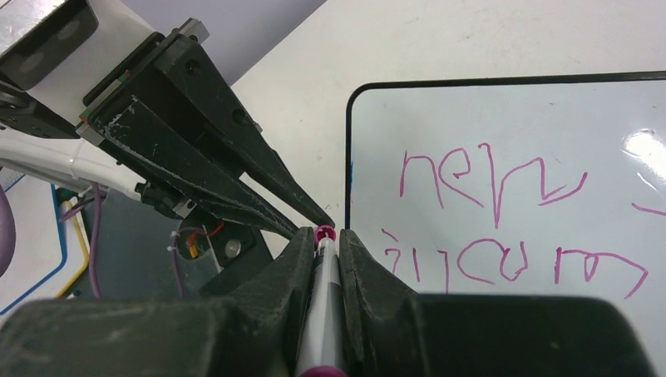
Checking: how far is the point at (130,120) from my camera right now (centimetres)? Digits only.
16.3
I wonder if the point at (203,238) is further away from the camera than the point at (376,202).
Yes.
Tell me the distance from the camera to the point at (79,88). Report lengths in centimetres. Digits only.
16.2
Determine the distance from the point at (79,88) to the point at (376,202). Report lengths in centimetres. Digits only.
24.2
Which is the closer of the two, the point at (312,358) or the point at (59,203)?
point at (312,358)
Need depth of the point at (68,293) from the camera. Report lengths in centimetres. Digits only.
68.1
